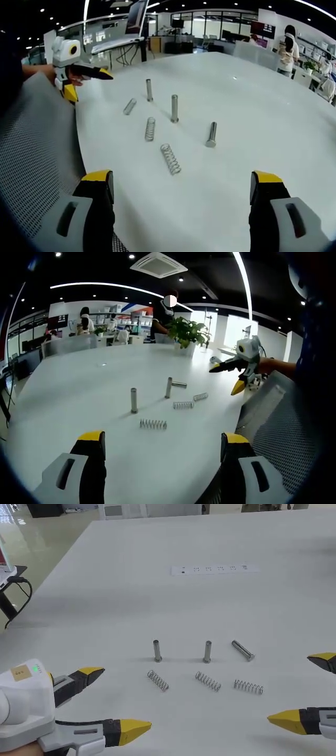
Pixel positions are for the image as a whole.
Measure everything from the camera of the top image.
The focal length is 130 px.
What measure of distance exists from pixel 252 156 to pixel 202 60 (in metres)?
0.709

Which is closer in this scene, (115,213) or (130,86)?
(115,213)

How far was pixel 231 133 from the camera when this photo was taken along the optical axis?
232 millimetres

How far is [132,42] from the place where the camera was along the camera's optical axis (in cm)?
49.5

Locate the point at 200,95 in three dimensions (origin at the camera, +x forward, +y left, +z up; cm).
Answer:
(35.0, -9.1, 8.5)

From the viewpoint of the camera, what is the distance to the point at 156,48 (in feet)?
15.179

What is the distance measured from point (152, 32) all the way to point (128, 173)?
241.13 inches

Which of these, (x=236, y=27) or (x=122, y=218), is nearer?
(x=122, y=218)

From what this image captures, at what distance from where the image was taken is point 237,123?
25.3cm

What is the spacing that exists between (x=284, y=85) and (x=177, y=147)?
726 millimetres

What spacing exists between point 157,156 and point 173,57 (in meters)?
0.775

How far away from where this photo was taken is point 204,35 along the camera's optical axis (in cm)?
442.0

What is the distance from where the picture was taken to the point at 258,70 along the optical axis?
2.125ft

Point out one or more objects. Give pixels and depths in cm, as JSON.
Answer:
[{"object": "spring", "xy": [170, 158], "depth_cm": 19.8}]

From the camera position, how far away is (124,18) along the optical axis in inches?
147.89

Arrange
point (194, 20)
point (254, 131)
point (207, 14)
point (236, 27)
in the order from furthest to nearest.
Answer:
point (194, 20) → point (207, 14) → point (236, 27) → point (254, 131)

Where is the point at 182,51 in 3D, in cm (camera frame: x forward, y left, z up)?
(456.5, -55.0, 300.0)

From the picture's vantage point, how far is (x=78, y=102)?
1.156ft
